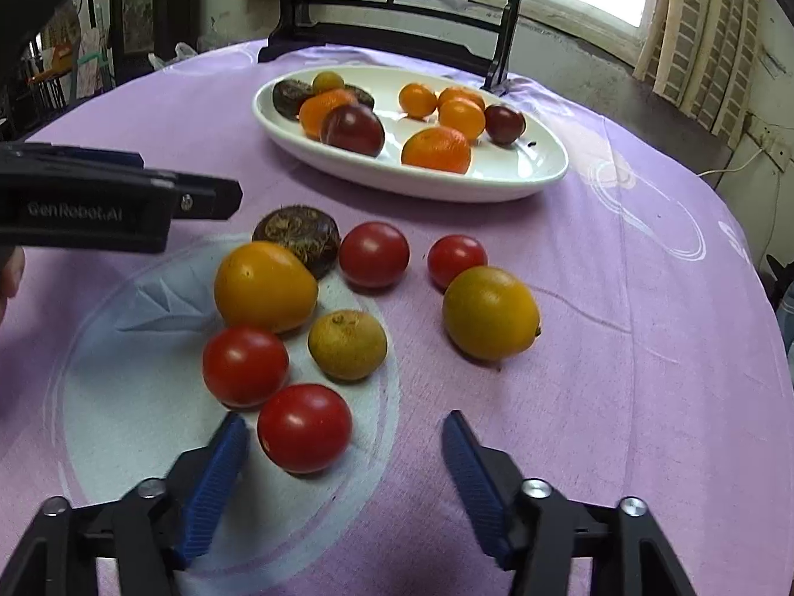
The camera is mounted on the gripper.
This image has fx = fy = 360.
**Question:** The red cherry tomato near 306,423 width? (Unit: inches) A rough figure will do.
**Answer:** about 1 inch

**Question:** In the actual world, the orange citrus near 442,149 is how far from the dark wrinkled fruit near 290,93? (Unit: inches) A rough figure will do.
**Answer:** about 6 inches

